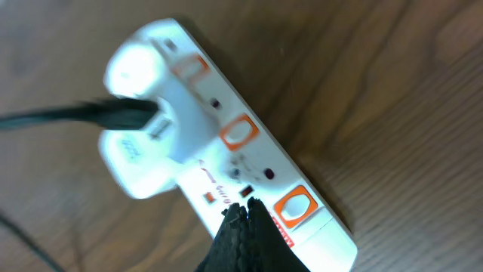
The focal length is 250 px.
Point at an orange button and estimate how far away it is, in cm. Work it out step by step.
Position in the image: (297, 205)
Opposite edges: (280, 218), (310, 195)
Size in pixels = √((310 - 280)² + (218 - 195)²) = 38 px
Real size ≈ 2.1 cm
Distance = focal length × real size / size in pixels = 250 × 2.1 / 38 = 13.8 cm
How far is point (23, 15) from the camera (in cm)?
25.9
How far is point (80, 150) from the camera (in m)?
0.22
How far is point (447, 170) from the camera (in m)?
0.13
